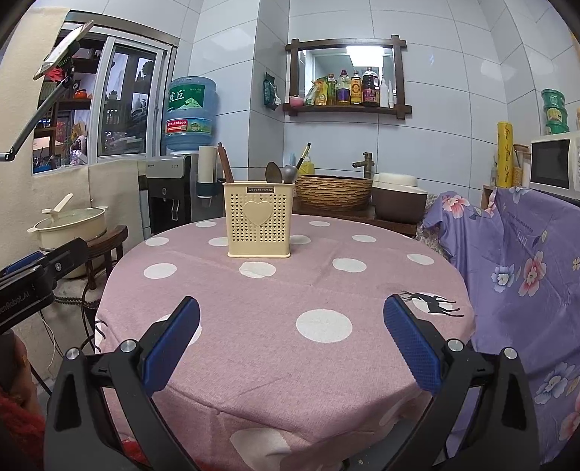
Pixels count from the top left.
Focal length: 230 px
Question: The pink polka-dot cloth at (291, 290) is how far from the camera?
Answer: 14.2 in

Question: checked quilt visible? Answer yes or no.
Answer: no

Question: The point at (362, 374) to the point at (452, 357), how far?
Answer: 6.7 in

